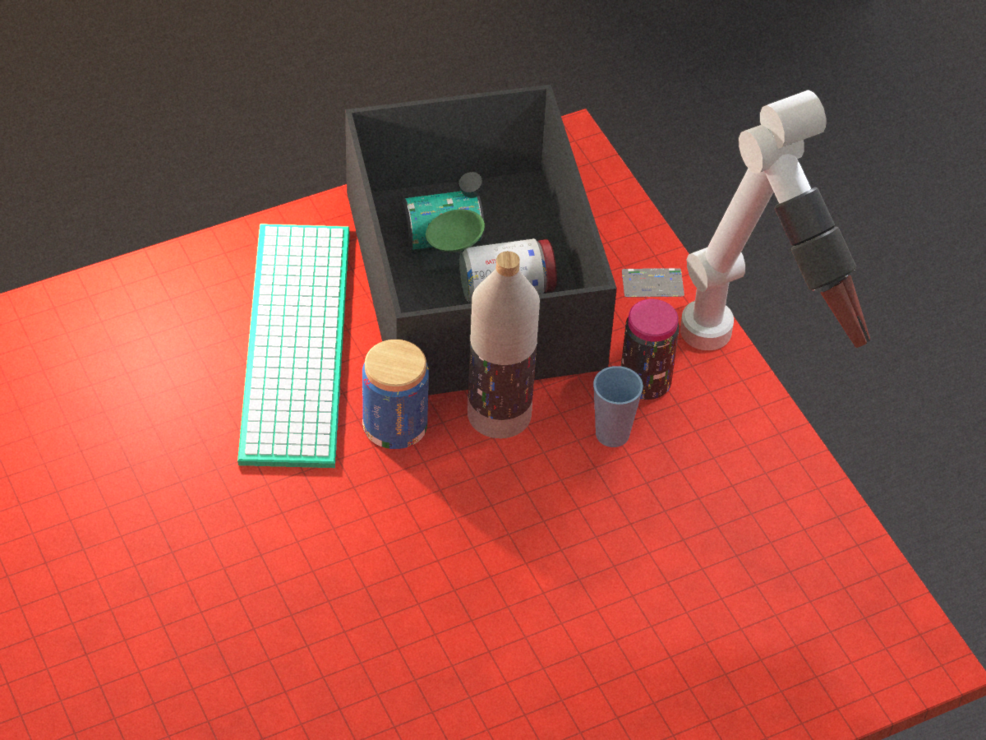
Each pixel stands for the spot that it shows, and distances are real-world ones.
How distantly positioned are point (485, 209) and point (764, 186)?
1.968 feet

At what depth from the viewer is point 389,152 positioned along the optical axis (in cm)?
353.8

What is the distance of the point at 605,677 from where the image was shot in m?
3.068

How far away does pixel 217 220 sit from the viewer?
4535 millimetres

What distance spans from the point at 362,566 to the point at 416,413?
22.2 cm

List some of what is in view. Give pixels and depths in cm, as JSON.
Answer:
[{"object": "cap", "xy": [471, 185], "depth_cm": 347.9}, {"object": "bowl", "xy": [455, 230], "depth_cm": 345.9}]

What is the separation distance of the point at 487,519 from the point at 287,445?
0.290 meters

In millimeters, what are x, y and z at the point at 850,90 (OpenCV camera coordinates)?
(707, -553, 4818)

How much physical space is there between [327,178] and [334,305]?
4.000ft

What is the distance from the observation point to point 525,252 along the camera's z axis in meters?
3.418

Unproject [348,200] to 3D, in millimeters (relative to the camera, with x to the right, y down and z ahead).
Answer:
(-212, -249, 3582)

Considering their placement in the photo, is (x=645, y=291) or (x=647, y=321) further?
(x=645, y=291)

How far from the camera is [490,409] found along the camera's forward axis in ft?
10.714

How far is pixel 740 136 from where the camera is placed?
3013 millimetres

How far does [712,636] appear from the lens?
3.114m

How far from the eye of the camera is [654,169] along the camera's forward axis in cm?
465.8

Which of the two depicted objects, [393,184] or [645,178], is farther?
[645,178]

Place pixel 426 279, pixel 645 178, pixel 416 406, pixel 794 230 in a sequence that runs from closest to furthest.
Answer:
pixel 794 230
pixel 416 406
pixel 426 279
pixel 645 178
